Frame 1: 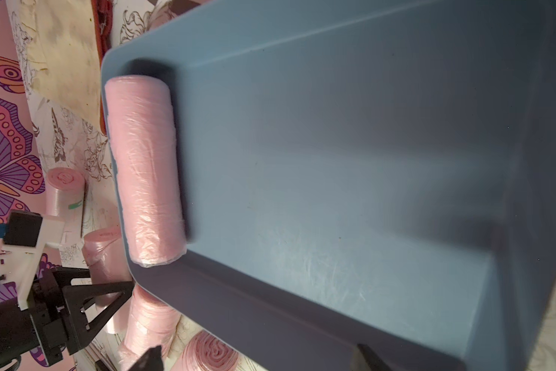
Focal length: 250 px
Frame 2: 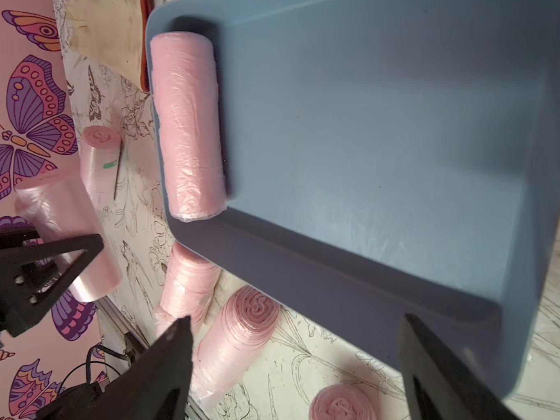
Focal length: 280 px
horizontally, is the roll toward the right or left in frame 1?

Left

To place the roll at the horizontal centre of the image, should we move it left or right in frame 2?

Right

